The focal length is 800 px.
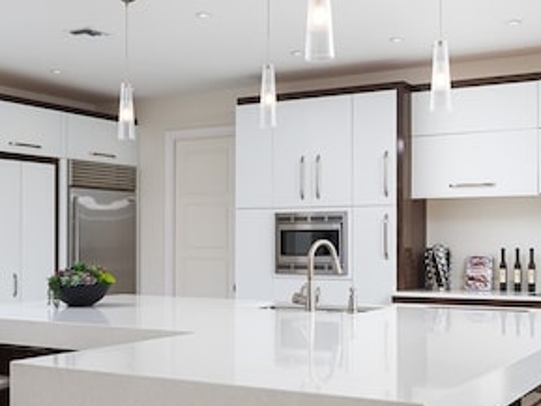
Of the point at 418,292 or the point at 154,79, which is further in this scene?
the point at 154,79

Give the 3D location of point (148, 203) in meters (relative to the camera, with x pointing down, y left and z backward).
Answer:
(0.01, 1.08, -7.14)

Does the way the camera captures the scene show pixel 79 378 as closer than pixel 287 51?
Yes

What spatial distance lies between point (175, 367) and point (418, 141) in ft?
12.9

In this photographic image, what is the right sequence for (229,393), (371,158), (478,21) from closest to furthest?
(229,393) → (478,21) → (371,158)

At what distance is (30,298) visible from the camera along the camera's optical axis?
6.09 m

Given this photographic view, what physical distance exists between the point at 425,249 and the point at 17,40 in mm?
3102

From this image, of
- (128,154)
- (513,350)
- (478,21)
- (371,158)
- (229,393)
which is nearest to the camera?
(229,393)

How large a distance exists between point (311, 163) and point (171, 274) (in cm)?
192

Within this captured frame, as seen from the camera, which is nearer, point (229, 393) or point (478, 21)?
point (229, 393)

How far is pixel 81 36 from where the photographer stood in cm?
518

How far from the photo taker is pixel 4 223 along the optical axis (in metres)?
5.94

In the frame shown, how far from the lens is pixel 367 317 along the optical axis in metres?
3.15

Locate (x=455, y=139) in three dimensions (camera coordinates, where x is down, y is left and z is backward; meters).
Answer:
(-0.43, -1.27, -5.45)

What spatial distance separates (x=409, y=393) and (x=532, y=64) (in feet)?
14.5

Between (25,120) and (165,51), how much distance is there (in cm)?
138

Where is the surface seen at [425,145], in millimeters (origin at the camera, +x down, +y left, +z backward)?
(-399, -1083, -5566)

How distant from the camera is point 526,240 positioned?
5493 millimetres

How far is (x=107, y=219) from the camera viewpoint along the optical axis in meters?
6.83

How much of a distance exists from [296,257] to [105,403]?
3.94 metres

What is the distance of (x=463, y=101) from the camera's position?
543cm

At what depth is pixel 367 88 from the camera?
562 centimetres

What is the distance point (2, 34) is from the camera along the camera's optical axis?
515 cm
